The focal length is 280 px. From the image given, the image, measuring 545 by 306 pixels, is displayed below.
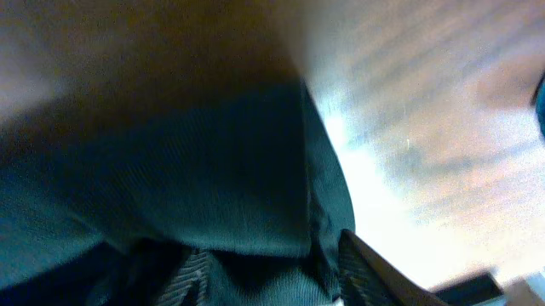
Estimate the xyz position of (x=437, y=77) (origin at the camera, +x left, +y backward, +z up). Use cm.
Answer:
(-5.3, -8.7, 2.4)

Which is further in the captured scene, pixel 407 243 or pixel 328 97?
pixel 407 243

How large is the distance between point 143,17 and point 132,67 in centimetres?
1.3

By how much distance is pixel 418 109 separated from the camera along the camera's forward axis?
9.4 cm

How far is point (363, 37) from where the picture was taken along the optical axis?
0.241 feet

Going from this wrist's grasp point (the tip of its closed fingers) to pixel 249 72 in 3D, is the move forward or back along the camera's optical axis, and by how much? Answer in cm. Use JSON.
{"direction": "back", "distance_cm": 2.1}

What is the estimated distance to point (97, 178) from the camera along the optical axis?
81 millimetres

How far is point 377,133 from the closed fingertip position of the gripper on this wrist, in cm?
5.6

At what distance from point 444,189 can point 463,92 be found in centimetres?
5.8

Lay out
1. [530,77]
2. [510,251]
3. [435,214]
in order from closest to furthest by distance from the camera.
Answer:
[530,77], [435,214], [510,251]

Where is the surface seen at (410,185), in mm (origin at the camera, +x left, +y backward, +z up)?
(-63, -124, -15)

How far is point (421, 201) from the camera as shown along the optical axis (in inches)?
5.32

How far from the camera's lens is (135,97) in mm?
72

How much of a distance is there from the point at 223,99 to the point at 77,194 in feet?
0.175

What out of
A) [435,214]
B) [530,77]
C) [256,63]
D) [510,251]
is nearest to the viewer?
[256,63]

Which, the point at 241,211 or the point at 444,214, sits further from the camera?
the point at 444,214

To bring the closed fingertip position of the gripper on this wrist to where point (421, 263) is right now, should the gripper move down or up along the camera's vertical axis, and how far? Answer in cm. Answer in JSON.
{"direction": "down", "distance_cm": 4.2}

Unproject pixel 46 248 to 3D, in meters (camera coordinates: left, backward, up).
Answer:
(0.076, -0.093, -0.033)

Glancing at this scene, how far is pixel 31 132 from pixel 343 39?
86mm

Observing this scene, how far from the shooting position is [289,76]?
77 mm

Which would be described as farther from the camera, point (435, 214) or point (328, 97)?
point (435, 214)

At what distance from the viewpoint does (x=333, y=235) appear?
0.368 ft

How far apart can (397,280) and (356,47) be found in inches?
2.35

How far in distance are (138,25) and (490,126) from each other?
4.96 inches

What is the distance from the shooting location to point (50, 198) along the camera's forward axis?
8.3cm

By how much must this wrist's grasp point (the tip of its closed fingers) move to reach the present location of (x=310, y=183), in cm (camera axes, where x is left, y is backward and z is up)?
(-1.4, 0.0, 2.4)

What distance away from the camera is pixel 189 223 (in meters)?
0.089
